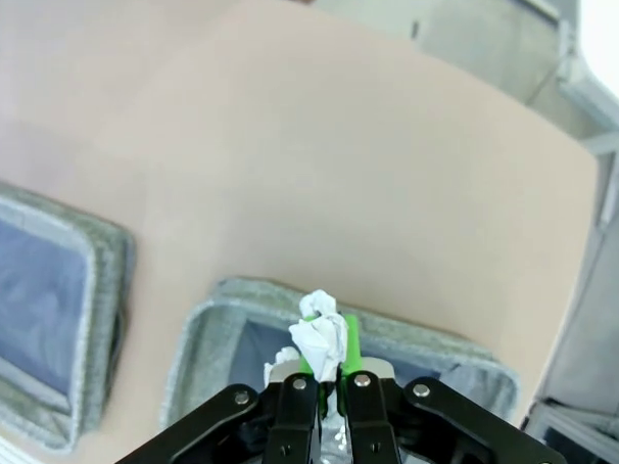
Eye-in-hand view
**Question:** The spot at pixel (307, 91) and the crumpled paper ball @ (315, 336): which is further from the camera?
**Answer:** The spot at pixel (307, 91)

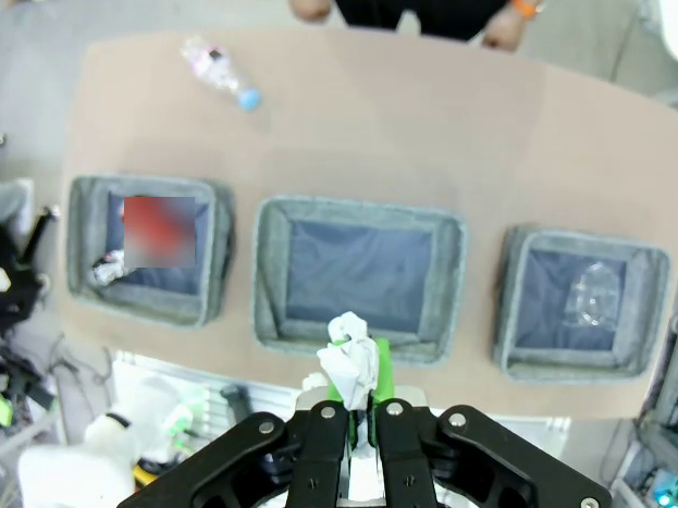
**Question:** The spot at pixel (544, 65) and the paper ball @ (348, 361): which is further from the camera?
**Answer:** The spot at pixel (544, 65)

